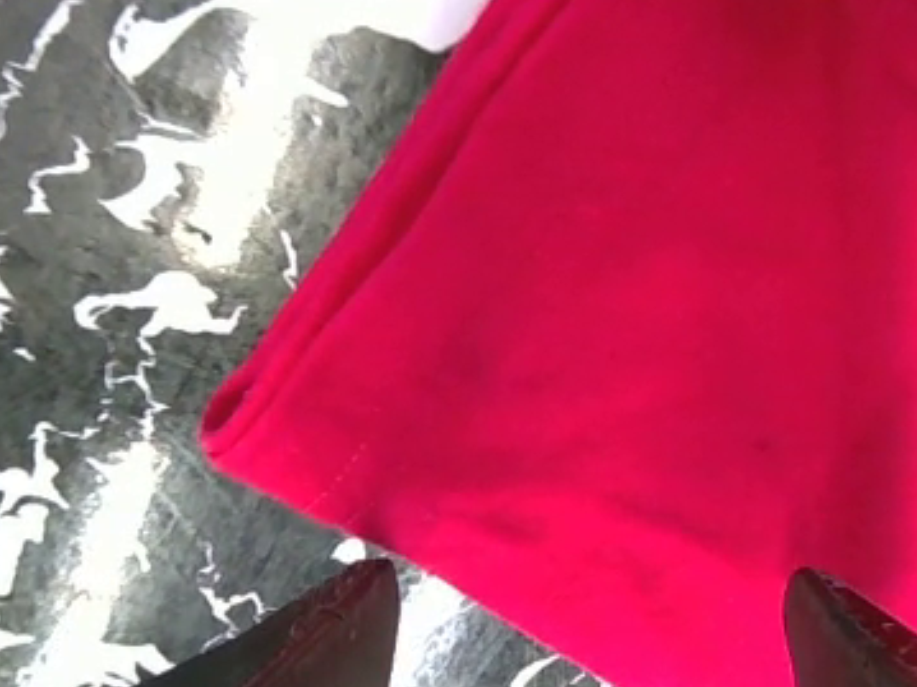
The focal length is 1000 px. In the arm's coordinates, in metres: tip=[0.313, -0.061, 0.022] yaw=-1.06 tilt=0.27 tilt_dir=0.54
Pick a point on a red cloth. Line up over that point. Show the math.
Red cloth: at (897, 215)
Spot straight below the gripper: (591, 573)
Offset right in the image ≈ 0.036 m
Offset up in the image ≈ 0.059 m
Image right, in the arm's axes = (cos(yaw), sin(yaw)) = (cos(-1.06), sin(-1.06)) = (0.489, -0.872)
Image up, in the arm's axes = (-sin(yaw), cos(yaw)) = (0.872, 0.489)
Move = offset right × image right + offset up × image up = 0.036 × (0.489, -0.872) + 0.059 × (0.872, 0.489) = (0.069, -0.003) m
Goal = tip + move = (0.313, -0.061) + (0.069, -0.003) = (0.382, -0.064) m
Distance to move = √(0.069² + (-0.003)²) = 0.069 m
Lined up already (within 0.02 m)? 0.069 ≥ 0.02, so no
